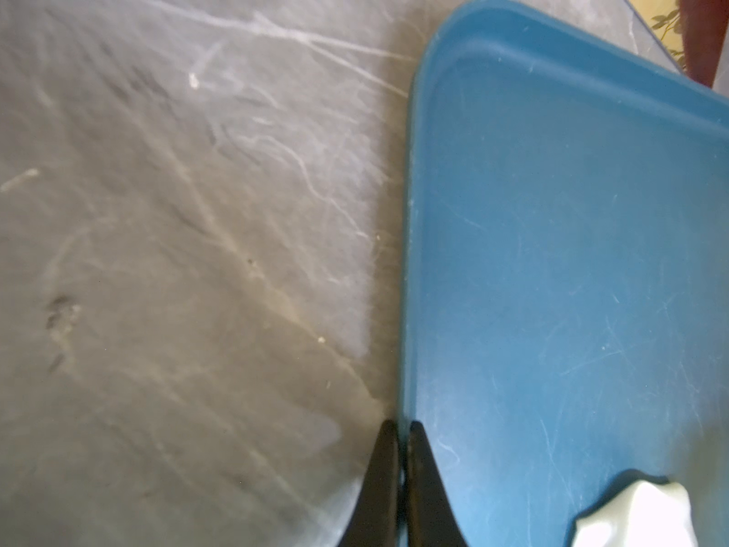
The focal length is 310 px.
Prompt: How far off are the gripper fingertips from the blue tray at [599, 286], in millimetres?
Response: Looks like 102 mm.

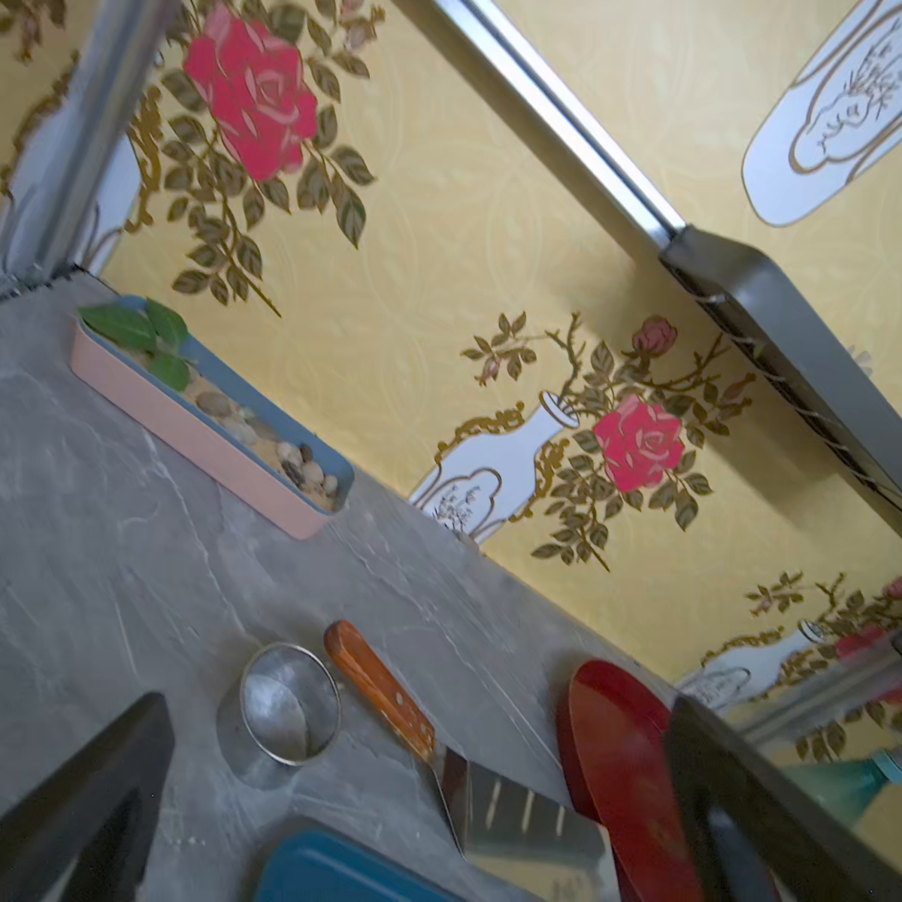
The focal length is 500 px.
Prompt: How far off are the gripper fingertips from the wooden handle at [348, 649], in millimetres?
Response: Looks like 259 mm.

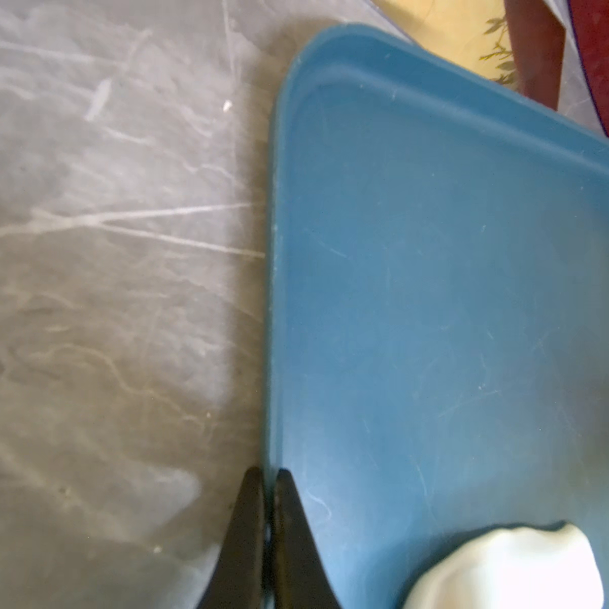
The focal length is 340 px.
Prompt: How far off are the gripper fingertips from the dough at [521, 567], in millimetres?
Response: Looks like 123 mm.

